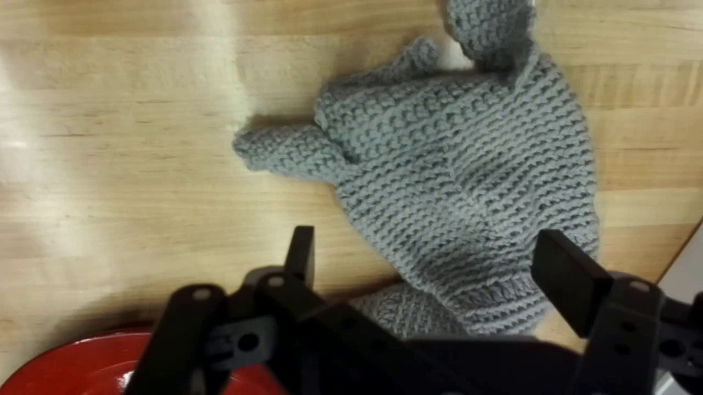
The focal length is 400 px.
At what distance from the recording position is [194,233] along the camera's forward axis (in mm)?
255

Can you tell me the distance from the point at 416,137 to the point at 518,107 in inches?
2.20

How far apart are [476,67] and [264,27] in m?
0.116

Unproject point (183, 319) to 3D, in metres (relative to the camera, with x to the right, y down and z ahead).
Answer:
(-0.040, 0.029, 0.096)

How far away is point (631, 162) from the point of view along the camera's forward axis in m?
0.248

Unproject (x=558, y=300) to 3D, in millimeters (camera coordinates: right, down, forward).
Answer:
(73, 36, 142)

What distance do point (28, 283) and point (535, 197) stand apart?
32.6cm

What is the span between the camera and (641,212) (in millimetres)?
262

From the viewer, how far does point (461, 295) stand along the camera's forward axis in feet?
0.748

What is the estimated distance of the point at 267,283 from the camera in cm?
11.1

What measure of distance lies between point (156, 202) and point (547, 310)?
9.57 inches

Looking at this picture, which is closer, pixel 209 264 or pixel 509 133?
pixel 509 133

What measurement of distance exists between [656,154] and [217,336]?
0.271 metres

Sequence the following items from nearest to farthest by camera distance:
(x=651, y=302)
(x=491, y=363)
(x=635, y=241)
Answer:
(x=491, y=363) → (x=651, y=302) → (x=635, y=241)

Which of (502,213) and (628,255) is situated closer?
(502,213)

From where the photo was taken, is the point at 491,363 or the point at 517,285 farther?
the point at 517,285

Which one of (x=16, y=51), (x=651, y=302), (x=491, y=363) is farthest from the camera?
(x=16, y=51)

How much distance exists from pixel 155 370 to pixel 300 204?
6.80 inches

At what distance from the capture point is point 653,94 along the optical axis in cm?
23.3

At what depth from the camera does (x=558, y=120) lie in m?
0.222

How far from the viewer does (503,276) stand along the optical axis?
229 mm

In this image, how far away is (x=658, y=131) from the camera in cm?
24.1

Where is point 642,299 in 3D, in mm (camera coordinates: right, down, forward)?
(78, 27, 108)
